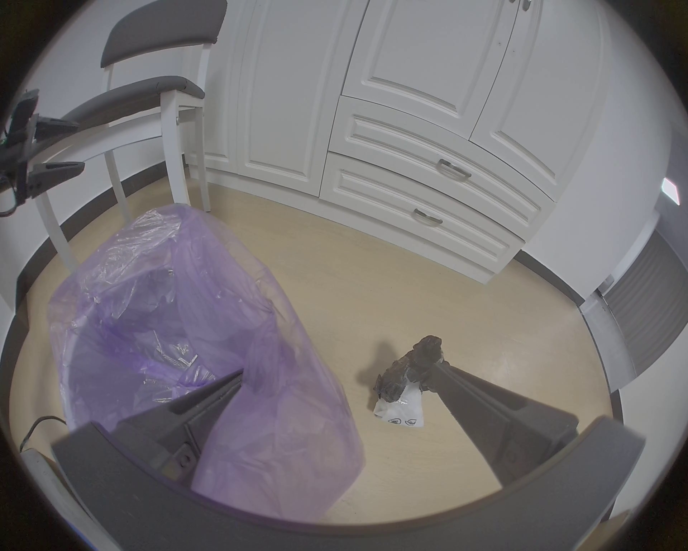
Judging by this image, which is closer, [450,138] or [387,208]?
[450,138]

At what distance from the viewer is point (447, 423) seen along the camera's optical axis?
1.020 feet

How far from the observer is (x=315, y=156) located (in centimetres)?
56.9

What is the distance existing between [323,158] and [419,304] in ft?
1.879

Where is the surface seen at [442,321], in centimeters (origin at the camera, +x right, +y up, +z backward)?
(30.0, -13.7, -51.4)

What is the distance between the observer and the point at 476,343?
48.1cm

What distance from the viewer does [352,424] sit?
0.954 ft

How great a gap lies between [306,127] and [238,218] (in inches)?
15.75

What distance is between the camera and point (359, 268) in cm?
58.6

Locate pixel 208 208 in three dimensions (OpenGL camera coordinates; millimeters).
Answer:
(-524, 261, -593)

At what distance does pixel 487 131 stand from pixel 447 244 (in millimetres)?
410

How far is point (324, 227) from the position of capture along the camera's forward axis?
699mm

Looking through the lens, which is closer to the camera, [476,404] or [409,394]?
[476,404]

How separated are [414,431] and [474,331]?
38.2 centimetres

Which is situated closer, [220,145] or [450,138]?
[450,138]

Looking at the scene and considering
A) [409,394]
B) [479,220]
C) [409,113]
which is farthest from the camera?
[479,220]

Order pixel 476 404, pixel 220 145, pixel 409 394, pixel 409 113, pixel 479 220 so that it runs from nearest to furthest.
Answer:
pixel 476 404, pixel 409 394, pixel 409 113, pixel 479 220, pixel 220 145

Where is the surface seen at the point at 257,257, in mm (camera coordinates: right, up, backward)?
(-256, 56, -519)

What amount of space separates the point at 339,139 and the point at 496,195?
1.760 feet

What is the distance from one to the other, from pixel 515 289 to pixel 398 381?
3.236 feet

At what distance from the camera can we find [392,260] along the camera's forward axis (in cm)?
65.8

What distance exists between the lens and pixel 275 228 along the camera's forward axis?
0.629m

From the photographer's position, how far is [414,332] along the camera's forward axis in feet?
1.527
